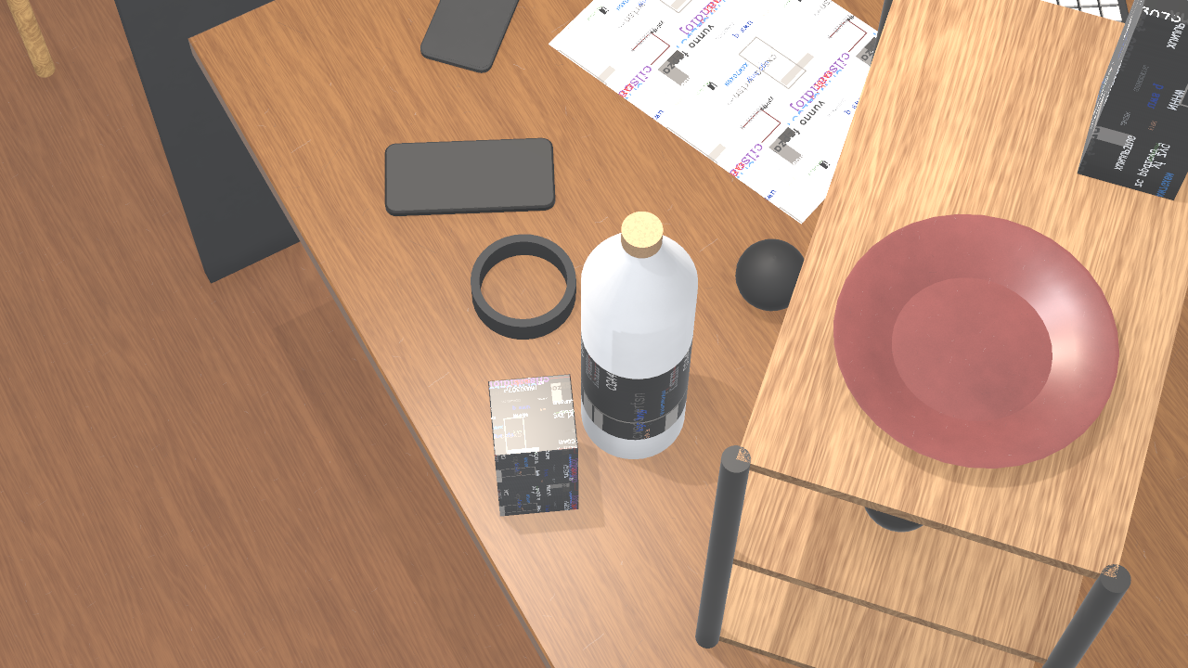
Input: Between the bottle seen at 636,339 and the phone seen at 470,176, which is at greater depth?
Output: The phone is further away.
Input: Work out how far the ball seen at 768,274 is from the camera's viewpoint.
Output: It's about 5.9 ft away.
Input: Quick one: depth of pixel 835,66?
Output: It's 6.4 ft away.
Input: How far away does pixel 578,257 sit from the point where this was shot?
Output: Looks like 6.1 ft.
